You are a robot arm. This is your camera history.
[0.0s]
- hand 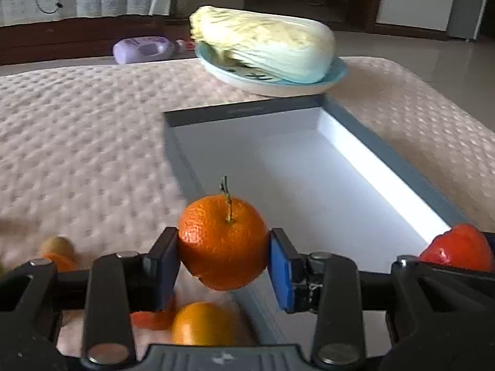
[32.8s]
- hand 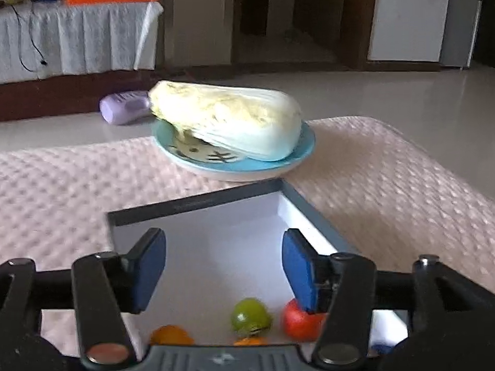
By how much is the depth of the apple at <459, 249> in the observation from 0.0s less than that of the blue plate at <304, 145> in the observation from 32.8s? 34.7 cm.
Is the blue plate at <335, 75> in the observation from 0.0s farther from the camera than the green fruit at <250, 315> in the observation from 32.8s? Yes.
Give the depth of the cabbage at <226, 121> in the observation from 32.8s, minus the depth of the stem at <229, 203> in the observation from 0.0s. 30.4 cm.
